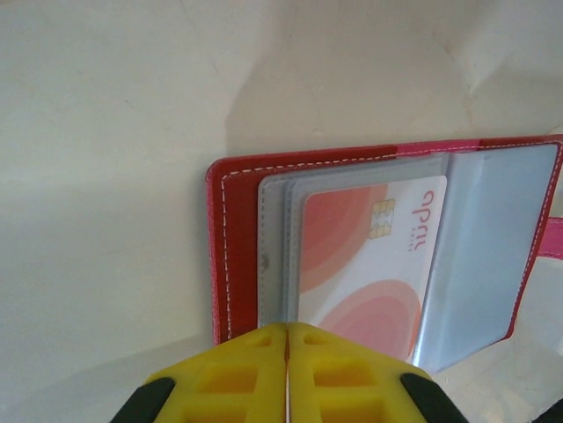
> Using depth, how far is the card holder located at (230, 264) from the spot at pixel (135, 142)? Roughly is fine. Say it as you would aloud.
Four centimetres.
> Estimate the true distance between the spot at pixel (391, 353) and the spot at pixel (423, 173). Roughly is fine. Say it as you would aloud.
Seven centimetres.
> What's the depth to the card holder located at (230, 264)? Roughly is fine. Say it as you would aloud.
Nine centimetres.
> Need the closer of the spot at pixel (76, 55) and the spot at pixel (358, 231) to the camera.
The spot at pixel (76, 55).
